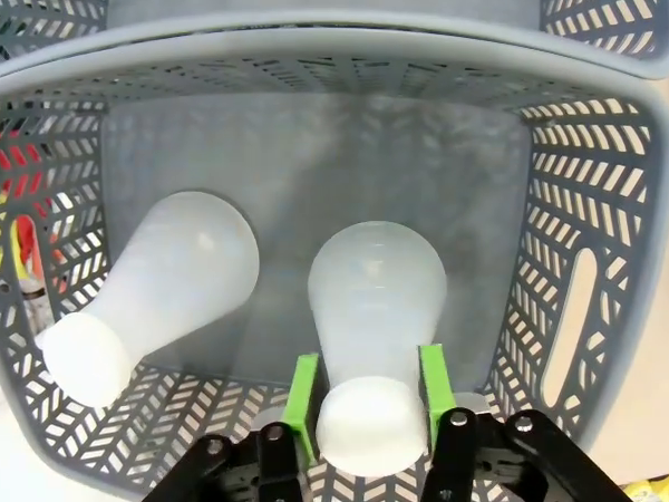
Prompt: I'm trying to figure out if the grey basket seen at column 599, row 212 or pixel column 446, row 398 is closer to the camera. Which? Answer in JSON.
Response: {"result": "pixel column 446, row 398"}

Prompt: Pick the nearer of pixel column 553, row 301 and pixel column 462, row 191. Answer in JSON.
Response: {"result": "pixel column 553, row 301"}

Prompt: Of pixel column 564, row 299 and pixel column 634, row 49, which lies nearer to the camera? Answer in JSON.
Response: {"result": "pixel column 634, row 49"}

